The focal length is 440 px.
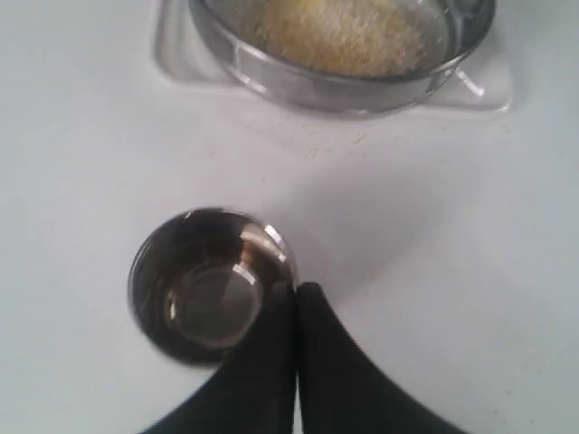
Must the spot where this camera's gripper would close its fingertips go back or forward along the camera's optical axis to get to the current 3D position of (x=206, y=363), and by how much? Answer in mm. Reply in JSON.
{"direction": "forward", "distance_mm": 106}

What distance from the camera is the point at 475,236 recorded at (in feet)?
0.951

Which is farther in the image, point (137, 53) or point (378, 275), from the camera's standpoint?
point (137, 53)

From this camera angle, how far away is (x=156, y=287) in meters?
0.227

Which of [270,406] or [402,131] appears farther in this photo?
[402,131]

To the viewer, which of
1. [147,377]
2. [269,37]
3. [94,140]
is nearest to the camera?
[147,377]

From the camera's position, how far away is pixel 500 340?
26.5 centimetres

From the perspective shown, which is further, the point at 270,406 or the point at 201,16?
the point at 201,16

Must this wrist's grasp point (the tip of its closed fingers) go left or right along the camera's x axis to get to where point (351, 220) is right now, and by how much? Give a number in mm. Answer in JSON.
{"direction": "right", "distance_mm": 39}

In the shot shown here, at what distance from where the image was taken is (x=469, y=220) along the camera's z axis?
0.966ft

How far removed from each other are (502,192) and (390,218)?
83 millimetres

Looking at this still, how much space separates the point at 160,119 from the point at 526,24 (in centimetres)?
30.9

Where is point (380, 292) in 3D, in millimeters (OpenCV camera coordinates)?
(55, 57, 267)

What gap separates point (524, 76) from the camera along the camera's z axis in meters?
0.351

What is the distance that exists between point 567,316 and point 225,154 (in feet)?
0.774

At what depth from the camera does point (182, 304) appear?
0.810 ft

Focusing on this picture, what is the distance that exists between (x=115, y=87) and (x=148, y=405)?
7.88 inches

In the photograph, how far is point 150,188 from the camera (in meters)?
0.276

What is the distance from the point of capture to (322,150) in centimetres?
30.3

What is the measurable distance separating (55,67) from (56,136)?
0.054m

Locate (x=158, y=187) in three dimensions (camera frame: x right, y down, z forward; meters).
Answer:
(-0.080, -0.006, 0.276)

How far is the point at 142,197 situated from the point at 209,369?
0.109 m

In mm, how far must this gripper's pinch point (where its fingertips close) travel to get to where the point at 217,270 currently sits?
145

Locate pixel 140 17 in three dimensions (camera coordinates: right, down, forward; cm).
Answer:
(-10.9, -13.2, 33.0)

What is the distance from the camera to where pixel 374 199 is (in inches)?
11.52

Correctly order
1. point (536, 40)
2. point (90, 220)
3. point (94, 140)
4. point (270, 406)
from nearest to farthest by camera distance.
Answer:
point (270, 406), point (90, 220), point (94, 140), point (536, 40)

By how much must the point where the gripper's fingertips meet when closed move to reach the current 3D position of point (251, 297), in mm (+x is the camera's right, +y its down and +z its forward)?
(-22, 25, 134)
